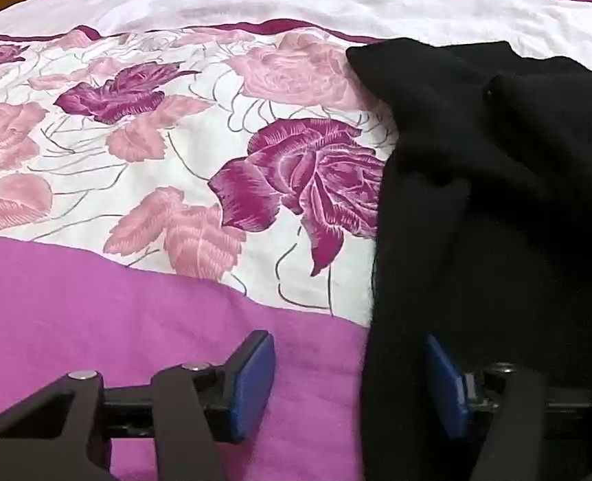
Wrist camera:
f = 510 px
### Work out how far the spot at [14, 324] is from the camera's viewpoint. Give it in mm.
175 millimeters.

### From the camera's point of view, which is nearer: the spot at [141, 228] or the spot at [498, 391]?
The spot at [498, 391].

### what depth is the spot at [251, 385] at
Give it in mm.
118 millimeters.

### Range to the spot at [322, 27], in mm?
392 millimeters.

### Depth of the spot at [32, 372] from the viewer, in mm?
160 millimeters.

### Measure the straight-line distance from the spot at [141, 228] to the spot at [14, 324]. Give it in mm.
67 millimeters.

